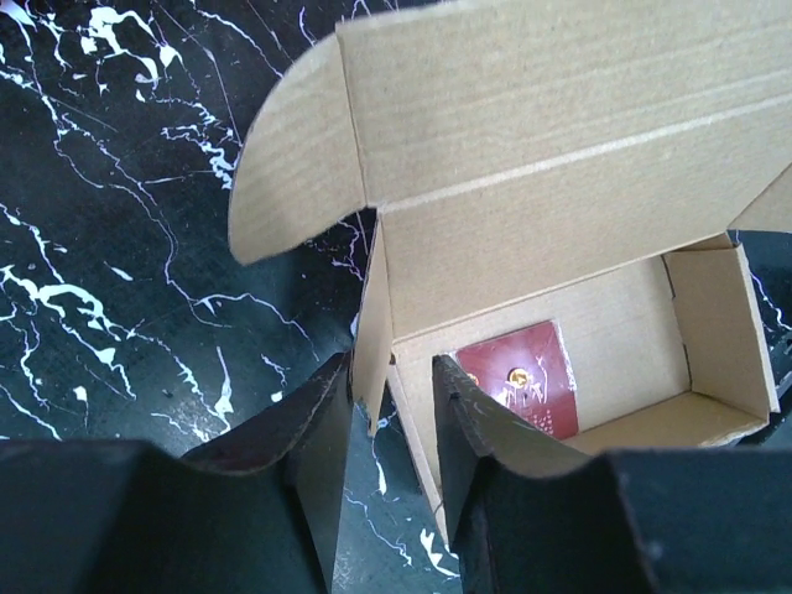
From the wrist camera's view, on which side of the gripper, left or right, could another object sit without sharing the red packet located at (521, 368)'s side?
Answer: left
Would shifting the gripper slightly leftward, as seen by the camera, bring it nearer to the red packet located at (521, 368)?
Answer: no
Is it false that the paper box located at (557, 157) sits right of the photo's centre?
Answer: no
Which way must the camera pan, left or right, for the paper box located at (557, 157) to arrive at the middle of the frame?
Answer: right
